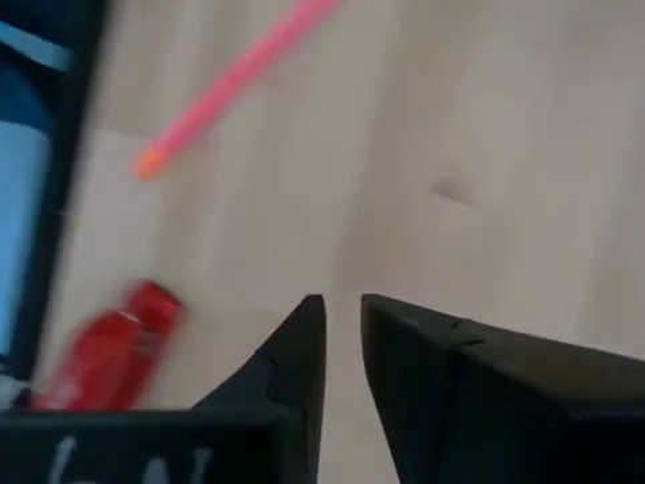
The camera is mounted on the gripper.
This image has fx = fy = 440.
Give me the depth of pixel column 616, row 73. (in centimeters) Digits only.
24.1
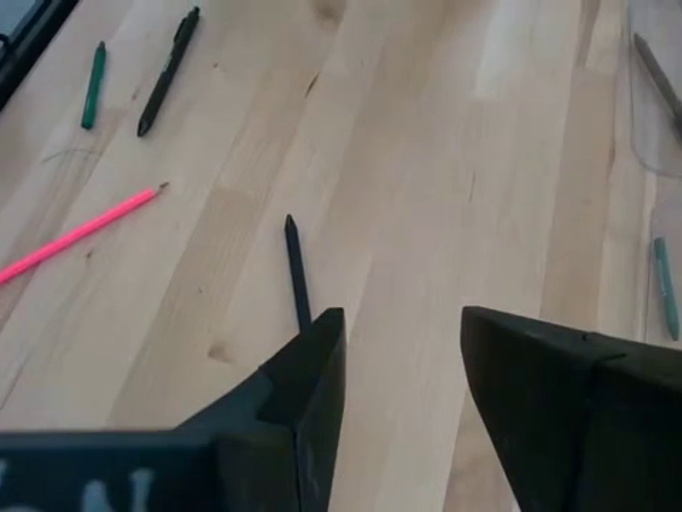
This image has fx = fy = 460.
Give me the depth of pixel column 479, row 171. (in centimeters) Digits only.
40.5
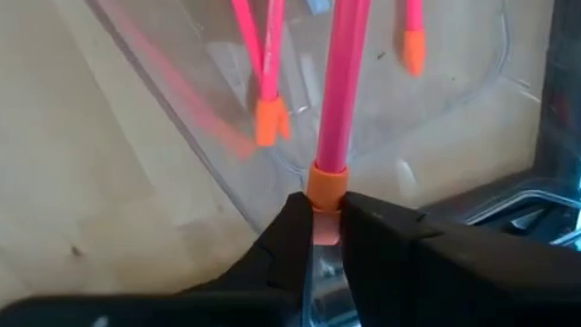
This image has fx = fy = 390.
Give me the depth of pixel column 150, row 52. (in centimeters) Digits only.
17.5
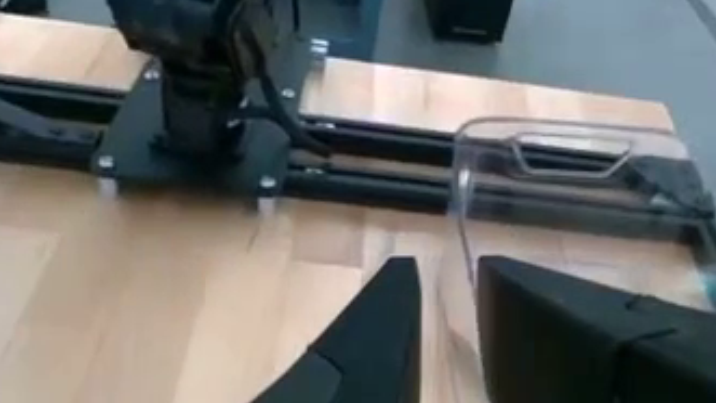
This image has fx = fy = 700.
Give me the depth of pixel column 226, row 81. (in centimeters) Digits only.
45.7
